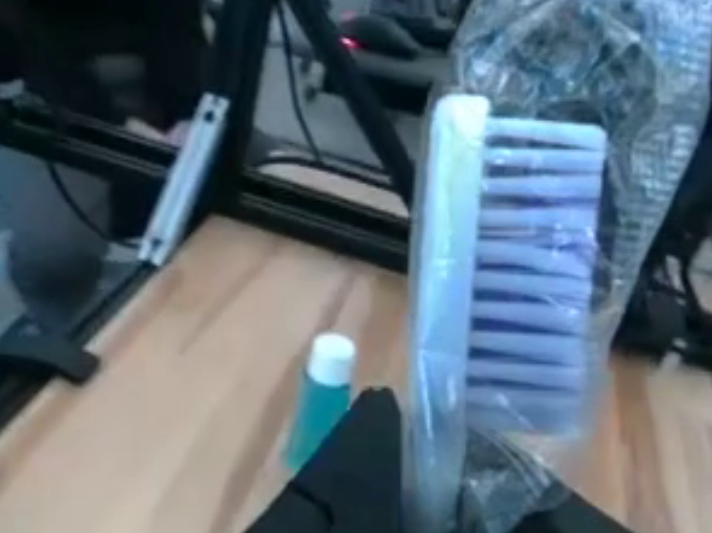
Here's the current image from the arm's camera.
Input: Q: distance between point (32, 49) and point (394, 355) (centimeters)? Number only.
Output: 44
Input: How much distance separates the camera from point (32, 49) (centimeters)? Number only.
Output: 72
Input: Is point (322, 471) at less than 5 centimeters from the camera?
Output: nope
